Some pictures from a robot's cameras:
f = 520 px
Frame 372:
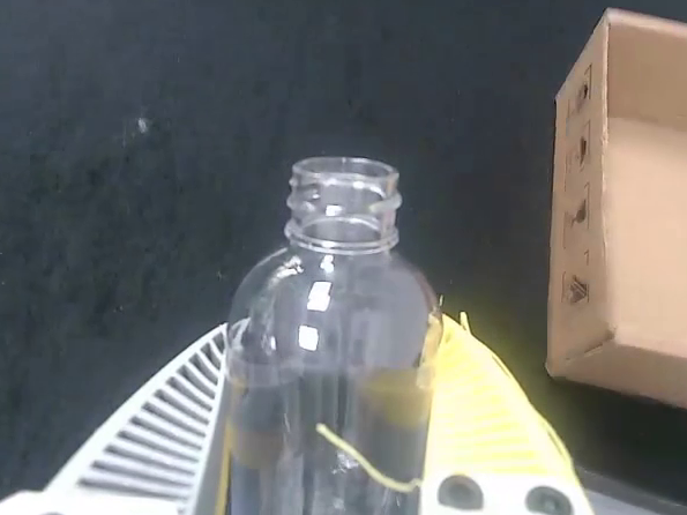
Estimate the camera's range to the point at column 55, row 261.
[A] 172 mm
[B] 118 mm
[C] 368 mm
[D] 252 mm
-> D
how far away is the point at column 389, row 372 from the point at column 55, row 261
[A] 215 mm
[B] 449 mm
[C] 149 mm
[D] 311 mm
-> A
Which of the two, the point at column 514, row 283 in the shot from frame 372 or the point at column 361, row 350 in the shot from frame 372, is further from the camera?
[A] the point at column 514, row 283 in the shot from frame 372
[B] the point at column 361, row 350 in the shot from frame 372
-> A
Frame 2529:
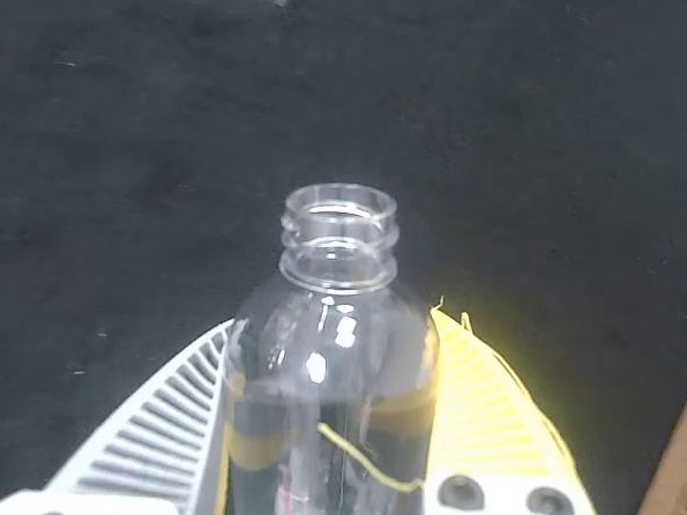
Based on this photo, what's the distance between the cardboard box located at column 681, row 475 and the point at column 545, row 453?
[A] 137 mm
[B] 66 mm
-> A
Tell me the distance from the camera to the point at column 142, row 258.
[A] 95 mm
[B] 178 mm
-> B
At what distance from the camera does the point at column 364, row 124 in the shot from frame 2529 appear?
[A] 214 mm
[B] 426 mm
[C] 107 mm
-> A
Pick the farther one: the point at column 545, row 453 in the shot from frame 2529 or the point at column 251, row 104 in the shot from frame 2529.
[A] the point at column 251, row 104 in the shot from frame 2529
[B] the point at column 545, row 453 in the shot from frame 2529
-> A
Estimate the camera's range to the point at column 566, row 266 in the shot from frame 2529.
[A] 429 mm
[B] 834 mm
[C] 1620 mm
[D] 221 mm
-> D
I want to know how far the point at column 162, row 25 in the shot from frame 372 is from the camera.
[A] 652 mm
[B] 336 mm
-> B
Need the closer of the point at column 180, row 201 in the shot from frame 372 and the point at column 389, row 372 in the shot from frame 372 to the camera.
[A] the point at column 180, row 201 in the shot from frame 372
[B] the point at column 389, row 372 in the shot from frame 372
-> B
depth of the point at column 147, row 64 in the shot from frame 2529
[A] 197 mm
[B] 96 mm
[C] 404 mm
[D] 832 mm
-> A
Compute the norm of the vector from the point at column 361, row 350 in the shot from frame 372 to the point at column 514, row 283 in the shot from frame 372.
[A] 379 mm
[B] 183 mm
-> B
